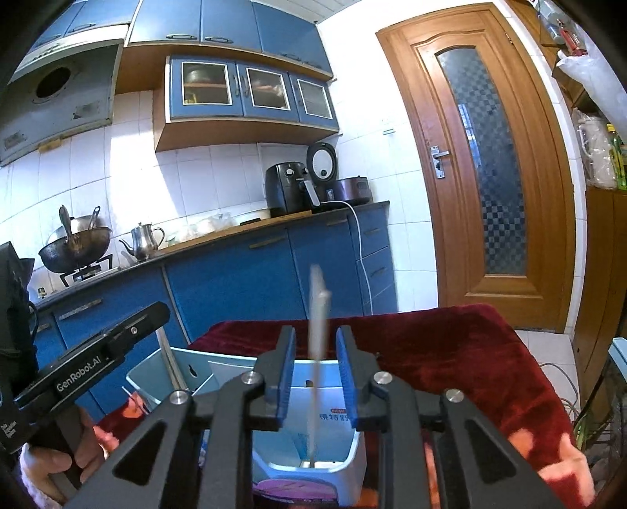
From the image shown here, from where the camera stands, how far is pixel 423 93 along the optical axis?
0.938 meters

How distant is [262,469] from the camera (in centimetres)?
10.2

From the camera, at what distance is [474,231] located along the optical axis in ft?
3.428

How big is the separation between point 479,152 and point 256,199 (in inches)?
49.95

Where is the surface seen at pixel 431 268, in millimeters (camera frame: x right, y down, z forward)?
(697, -24, 1309)

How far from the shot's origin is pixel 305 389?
0.151 meters

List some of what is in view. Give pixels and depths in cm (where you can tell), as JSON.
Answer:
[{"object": "single chopstick", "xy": [316, 336], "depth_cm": 11.9}, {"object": "wok", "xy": [74, 246]}]

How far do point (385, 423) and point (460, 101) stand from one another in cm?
141.3

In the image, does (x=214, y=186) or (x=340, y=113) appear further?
(x=340, y=113)

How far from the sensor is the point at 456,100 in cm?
84.6

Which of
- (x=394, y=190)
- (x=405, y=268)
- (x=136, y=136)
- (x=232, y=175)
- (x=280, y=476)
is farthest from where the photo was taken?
(x=405, y=268)

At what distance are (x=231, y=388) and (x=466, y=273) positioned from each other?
1379 millimetres

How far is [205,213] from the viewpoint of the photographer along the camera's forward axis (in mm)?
1131

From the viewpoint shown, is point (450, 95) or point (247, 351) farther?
point (450, 95)

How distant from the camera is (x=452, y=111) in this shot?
88.3 cm

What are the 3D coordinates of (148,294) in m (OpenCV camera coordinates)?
(-0.455, 0.062, 0.544)

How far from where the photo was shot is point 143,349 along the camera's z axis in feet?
1.719

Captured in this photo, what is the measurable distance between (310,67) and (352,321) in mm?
1513
